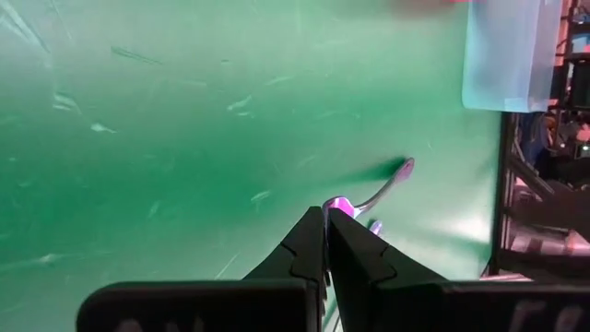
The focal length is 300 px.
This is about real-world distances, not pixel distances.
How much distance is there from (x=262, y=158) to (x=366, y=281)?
0.10 m

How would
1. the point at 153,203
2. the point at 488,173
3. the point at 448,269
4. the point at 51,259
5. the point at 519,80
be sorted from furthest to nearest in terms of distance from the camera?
the point at 488,173, the point at 448,269, the point at 519,80, the point at 153,203, the point at 51,259

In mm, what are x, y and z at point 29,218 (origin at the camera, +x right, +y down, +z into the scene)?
(-79, 15, 87)

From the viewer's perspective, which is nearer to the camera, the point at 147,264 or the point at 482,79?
the point at 147,264

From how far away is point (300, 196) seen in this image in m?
0.17

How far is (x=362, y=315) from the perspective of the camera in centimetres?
6.6

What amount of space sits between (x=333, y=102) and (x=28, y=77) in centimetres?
14.1

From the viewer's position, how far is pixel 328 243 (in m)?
0.09

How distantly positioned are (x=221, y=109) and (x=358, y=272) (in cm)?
9.1

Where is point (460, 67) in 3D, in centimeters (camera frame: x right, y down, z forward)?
(19.0, -11.8, 34.7)

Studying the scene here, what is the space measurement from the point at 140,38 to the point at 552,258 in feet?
2.47

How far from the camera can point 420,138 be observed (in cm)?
28.9

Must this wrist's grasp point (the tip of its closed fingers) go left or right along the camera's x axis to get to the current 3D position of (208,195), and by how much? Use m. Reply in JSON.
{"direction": "left", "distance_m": 0.049}

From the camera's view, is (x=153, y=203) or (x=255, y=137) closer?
(x=153, y=203)

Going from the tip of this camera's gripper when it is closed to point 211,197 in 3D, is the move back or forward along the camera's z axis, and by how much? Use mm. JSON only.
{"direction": "forward", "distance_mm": 21}

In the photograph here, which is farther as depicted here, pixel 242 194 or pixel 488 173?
pixel 488 173

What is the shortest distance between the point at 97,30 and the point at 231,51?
0.05 metres

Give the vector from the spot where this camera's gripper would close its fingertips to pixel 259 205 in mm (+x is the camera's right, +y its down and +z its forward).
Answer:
(-30, -1, 41)

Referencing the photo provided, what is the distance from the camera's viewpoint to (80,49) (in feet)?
0.30

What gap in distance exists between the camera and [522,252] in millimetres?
601

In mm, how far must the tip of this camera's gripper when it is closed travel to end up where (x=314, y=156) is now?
73

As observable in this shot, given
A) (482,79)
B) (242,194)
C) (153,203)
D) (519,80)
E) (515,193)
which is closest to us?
(153,203)

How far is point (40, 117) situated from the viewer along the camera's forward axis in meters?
0.09

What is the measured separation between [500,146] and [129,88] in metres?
0.65

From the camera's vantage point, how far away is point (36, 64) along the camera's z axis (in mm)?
84

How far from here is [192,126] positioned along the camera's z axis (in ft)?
0.40

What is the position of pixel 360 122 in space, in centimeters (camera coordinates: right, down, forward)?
(4.4, -3.3, 20.9)
